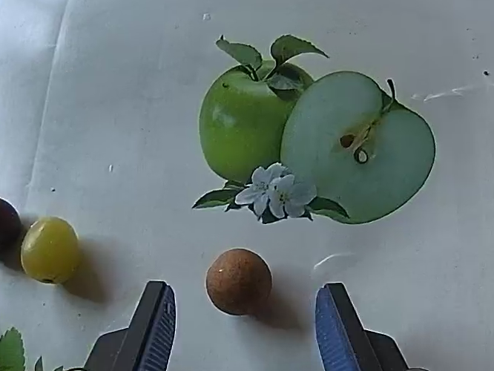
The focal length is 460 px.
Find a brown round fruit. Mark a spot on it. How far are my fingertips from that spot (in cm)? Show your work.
Where the fingertips would meet: at (245, 302), depth: about 12.9 cm
Brown round fruit: at (235, 280), depth: about 13.8 cm
Forward = object depth - fingertip depth = 13.8 - 12.9 = 0.9 cm
Right of the fingertips: about -0.3 cm
Down from the fingertips: about -0.5 cm
Distance = sqrt(forward^2 + right^2 + down^2) = sqrt(0.9^2 + (-0.3)^2 + (-0.5)^2) = 1.1 cm
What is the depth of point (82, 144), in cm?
19.5
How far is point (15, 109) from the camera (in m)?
0.21
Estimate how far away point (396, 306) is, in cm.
13.7
